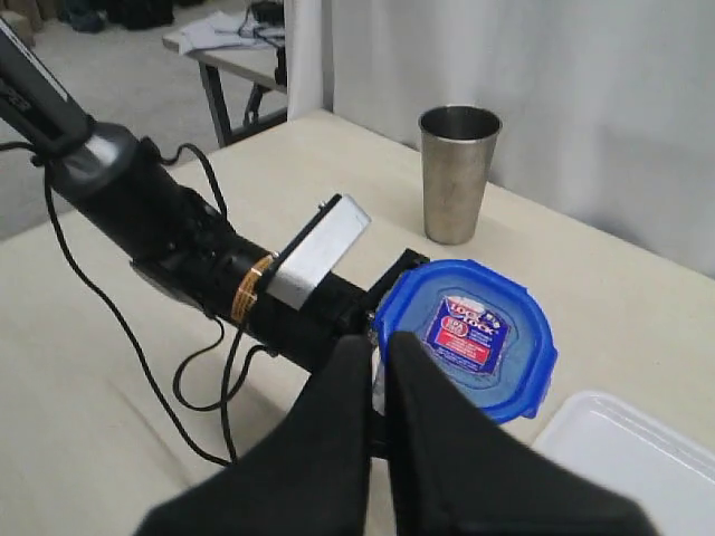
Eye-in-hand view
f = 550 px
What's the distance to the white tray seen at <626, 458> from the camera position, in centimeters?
about 45 cm
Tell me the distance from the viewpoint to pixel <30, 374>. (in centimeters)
about 53 cm
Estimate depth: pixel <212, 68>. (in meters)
about 1.40 m
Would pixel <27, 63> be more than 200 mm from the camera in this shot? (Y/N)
Y
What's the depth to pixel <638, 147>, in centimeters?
about 61 cm
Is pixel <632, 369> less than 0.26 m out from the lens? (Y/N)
N
